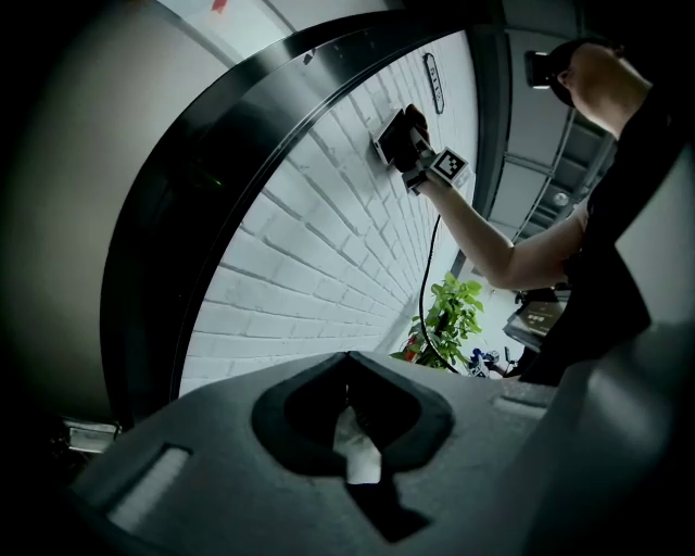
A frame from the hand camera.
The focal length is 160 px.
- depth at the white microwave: No white microwave visible
